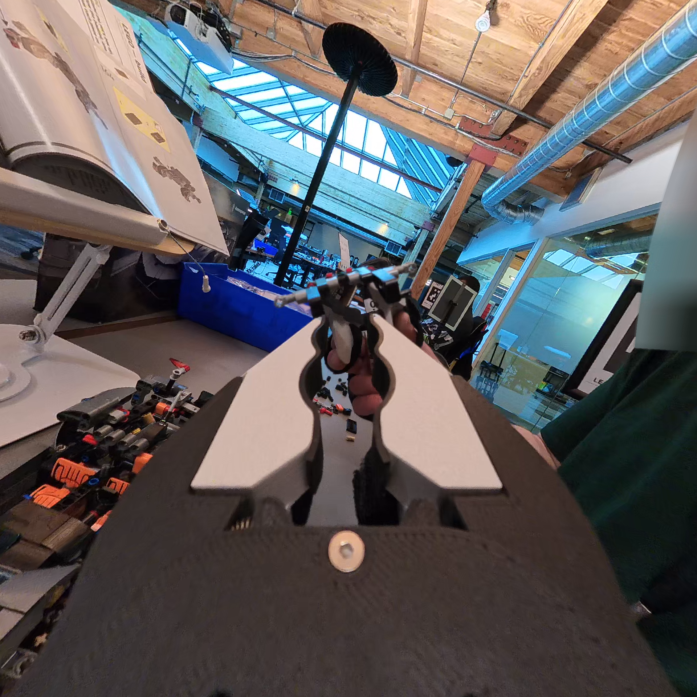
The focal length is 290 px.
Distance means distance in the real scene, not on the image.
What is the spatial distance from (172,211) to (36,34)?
0.448ft

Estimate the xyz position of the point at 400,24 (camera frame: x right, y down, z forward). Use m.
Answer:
(0.553, -3.420, 3.083)

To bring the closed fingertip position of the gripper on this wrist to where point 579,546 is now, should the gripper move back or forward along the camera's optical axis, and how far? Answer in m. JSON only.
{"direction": "back", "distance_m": 0.098}

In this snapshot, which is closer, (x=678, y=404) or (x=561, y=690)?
(x=561, y=690)

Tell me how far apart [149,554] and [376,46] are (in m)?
1.892

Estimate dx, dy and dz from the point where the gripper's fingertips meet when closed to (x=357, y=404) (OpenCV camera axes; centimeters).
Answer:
(1.0, 7.4, 15.4)

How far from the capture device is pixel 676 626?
223 mm

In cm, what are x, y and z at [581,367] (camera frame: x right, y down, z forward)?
(58.6, 4.9, 73.6)

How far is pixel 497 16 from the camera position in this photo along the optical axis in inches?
102.49

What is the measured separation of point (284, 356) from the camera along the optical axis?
10.3 cm

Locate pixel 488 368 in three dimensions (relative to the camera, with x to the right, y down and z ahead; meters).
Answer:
(2.110, 0.298, 4.398)

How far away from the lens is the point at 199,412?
81 millimetres

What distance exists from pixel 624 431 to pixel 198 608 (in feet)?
1.406

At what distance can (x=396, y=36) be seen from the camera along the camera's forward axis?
3.252m

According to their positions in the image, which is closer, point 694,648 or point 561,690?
point 561,690

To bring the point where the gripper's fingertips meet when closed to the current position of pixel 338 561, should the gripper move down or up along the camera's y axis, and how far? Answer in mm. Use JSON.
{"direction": "down", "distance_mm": 52}

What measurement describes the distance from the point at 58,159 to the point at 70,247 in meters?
0.231

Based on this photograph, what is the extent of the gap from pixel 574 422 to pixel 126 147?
64.1 cm

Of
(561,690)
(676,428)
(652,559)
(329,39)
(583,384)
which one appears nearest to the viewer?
(561,690)

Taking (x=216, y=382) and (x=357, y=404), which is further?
(x=216, y=382)

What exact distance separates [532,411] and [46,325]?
15.963 feet

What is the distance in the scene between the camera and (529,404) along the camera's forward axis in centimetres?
413.1

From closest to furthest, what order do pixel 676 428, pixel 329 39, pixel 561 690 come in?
pixel 561 690, pixel 676 428, pixel 329 39

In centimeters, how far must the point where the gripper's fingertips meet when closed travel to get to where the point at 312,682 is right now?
12.8

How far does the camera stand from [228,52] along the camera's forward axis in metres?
3.646

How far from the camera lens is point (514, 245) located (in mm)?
4745

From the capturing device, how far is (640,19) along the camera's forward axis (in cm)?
218.1
